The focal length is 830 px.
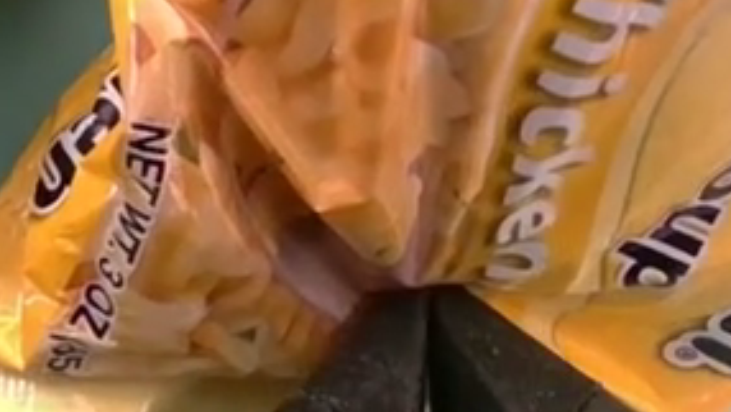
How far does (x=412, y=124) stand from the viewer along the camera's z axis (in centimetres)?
8.4

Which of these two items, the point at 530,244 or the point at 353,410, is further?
the point at 530,244

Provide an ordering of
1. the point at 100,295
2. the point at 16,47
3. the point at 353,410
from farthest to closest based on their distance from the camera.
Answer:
1. the point at 16,47
2. the point at 100,295
3. the point at 353,410

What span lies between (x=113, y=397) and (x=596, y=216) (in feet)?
0.212

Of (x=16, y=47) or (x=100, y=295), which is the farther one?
(x=16, y=47)

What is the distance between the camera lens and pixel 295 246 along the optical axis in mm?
94

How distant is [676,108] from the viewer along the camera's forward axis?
0.087 meters

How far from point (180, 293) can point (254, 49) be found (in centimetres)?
2.9

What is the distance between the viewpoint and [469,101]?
85 millimetres

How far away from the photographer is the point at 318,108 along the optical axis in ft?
0.278

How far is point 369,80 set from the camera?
0.083 meters

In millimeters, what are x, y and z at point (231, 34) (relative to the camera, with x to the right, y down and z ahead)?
(-13, -17, 81)

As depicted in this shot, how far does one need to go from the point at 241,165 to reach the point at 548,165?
0.109ft

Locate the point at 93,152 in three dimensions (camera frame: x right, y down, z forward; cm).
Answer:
(-3.2, -0.6, 9.5)

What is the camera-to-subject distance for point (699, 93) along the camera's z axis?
3.39 inches

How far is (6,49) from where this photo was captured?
122 mm

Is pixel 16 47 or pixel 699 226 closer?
pixel 699 226

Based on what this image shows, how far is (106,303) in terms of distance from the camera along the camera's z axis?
0.094 m

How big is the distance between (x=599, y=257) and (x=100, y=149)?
0.194 ft

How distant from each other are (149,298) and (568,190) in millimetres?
48

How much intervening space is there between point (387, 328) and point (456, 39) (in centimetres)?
3.1

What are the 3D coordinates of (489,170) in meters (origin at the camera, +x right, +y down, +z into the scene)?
(0.013, -0.004, 0.090)

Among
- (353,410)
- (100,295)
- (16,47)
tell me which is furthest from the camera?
(16,47)
